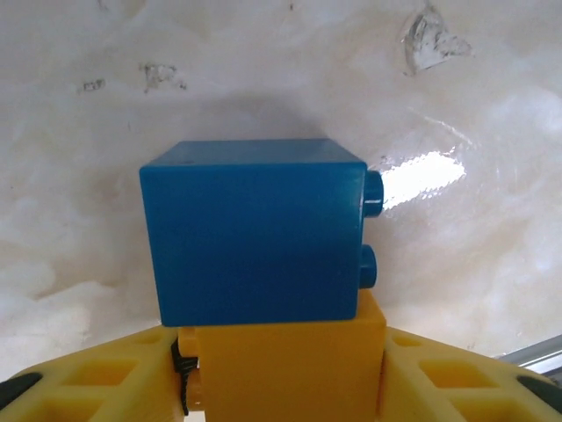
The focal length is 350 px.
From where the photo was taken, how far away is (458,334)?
0.363 feet

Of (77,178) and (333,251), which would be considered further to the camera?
(77,178)

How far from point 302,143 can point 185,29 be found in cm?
3.7

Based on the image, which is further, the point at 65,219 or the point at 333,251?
the point at 65,219

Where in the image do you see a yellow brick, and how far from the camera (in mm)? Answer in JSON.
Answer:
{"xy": [290, 360], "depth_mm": 71}

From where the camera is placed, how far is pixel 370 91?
0.275 feet

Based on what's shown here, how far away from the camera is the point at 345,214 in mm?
61

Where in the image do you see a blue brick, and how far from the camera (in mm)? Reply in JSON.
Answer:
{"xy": [255, 232], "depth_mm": 61}

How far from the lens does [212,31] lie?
0.255 feet

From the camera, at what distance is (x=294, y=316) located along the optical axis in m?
0.067

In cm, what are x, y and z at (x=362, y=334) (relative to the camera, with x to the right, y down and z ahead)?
(1.8, 2.4, 7.0)

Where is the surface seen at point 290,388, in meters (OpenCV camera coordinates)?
(0.003, 0.037, 0.073)

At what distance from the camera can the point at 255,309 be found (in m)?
0.066

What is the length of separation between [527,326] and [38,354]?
6.12 inches

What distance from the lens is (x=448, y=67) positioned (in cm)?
8.3

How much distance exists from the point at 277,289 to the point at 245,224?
1.4cm

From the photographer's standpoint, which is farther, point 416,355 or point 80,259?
point 80,259

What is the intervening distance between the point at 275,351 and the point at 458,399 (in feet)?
0.110

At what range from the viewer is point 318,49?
0.263 feet
